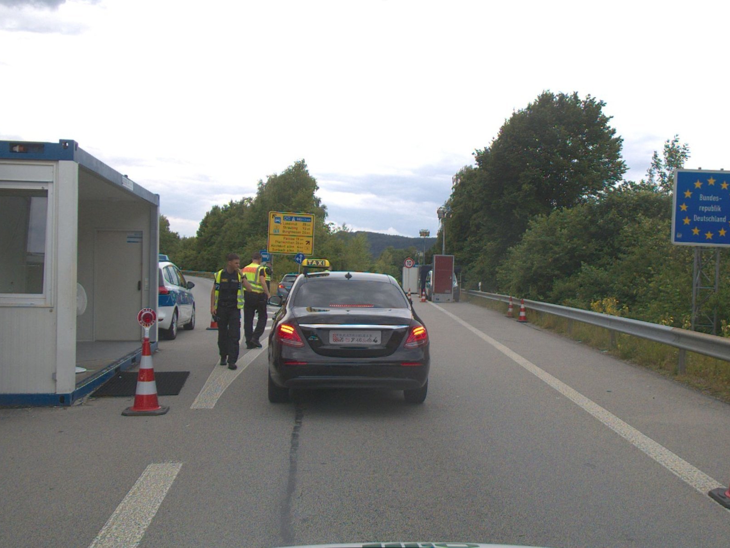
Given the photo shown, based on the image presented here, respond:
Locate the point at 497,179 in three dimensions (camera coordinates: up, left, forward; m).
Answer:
(5.42, -8.01, 44.18)

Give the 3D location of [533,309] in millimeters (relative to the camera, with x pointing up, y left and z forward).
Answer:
(-1191, -5883, 25594)

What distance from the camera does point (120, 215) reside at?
13934 millimetres

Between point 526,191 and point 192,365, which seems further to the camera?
point 526,191

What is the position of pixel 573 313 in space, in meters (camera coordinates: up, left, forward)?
(-1.00, -5.56, 19.52)

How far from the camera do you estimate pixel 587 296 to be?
2318cm

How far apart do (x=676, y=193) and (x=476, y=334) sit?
5987 millimetres

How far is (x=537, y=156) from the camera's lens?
44.9m

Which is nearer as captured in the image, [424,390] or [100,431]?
[100,431]

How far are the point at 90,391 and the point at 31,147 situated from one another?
9.16 feet

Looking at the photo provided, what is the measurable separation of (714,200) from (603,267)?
34.4 ft

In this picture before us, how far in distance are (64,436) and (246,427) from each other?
5.37 feet

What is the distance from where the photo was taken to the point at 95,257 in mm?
13923

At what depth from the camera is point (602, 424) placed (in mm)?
7552

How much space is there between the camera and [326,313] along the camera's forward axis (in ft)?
30.6

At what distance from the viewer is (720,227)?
1504cm

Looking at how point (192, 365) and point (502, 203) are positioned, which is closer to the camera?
point (192, 365)

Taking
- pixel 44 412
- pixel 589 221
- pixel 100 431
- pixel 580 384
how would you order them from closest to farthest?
pixel 100 431 < pixel 44 412 < pixel 580 384 < pixel 589 221

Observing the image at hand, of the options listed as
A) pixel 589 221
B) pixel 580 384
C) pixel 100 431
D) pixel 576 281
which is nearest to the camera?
pixel 100 431

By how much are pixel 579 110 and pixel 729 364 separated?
35042mm

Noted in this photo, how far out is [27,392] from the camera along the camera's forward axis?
26.4 ft

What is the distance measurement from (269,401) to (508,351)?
7.41m

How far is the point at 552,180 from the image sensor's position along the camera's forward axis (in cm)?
4218
